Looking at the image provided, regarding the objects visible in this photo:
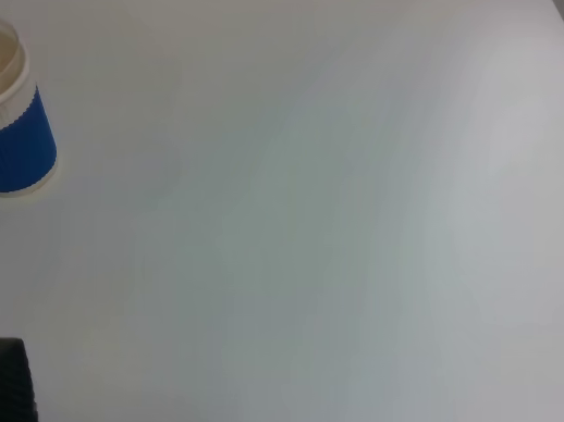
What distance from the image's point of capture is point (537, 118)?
18.80 inches

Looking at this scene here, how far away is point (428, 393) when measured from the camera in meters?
0.352

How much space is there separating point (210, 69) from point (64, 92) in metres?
0.112

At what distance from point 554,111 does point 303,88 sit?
0.605ft

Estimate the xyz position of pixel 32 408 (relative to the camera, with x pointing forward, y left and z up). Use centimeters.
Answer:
(11.9, 4.5, -3.6)

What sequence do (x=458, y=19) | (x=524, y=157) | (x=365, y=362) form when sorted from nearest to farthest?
(x=365, y=362) < (x=524, y=157) < (x=458, y=19)

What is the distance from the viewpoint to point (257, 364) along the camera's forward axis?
36.4 cm

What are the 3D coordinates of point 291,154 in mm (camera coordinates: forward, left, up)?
(461, -7, 39)

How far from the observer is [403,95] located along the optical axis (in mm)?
496

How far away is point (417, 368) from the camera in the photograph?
36.1 centimetres

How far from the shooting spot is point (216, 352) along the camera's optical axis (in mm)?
369

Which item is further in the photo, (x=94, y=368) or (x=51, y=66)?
(x=51, y=66)

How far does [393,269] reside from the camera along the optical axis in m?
0.402

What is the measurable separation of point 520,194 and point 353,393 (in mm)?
182

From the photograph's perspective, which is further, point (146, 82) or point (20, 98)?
point (146, 82)

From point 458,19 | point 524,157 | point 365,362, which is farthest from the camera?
point 458,19

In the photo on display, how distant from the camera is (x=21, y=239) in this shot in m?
0.422

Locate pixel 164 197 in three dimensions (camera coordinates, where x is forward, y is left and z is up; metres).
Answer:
(0.441, 0.078, 0.009)

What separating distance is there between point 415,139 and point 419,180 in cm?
3.7

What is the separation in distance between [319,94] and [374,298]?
18.0cm

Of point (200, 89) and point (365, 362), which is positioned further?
point (200, 89)

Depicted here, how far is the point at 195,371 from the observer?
0.363 metres

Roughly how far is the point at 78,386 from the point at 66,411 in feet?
0.047
